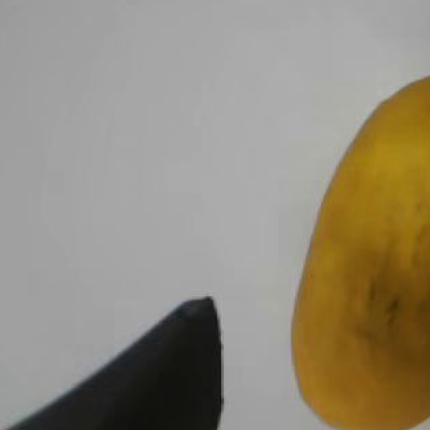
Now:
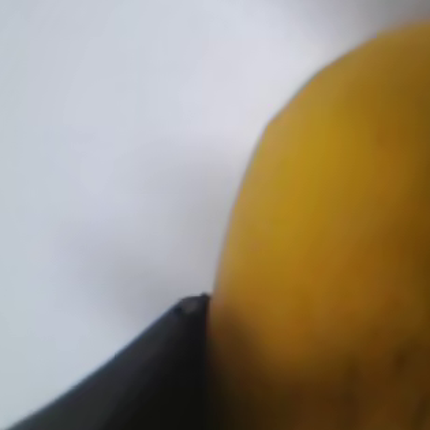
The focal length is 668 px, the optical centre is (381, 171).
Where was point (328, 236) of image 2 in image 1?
[415, 140]
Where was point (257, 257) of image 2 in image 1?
[380, 145]
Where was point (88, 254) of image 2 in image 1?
[270, 163]
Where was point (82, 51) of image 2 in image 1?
[306, 53]
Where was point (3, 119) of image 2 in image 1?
[253, 79]
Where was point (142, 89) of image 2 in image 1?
[330, 80]
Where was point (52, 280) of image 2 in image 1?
[246, 173]
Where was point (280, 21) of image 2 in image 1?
[412, 61]
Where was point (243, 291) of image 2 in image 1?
[369, 160]
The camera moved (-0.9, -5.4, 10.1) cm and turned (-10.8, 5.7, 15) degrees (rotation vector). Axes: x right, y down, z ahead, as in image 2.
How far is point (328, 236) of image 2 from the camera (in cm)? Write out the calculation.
Match in image 1: (415, 140)
Lens distortion: small
Without the rotation = (415, 140) rotated by (10.8, -5.7, -15) degrees = (323, 13)
Parallax in y = 13 − 236 = -223 px
Pixels from centre = 13 − 171 = -158 px
Depth = (focal length × move down − pixels from centre × move ahead) / parallax = (668 × (-5.4) − (-158) × 10.1) / (-223) = (-3607.2 − (-1595.8)) / (-223) = -2011.4 / (-223) = 9.0 cm
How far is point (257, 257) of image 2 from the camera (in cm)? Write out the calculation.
Match in image 1: (380, 145)
Lens distortion: small
Without the rotation = (380, 145) rotated by (10.8, -5.7, -15) degrees = (289, 27)
Parallax in y = 27 − 257 = -230 px
Pixels from centre = 27 − 171 = -144 px
Depth = (focal length × move down − pixels from centre × move ahead) / parallax = (668 × (-5.4) − (-144) × 10.1) / (-230) = (-3607.2 − (-1454.4)) / (-230) = -2152.8 / (-230) = 9.4 cm
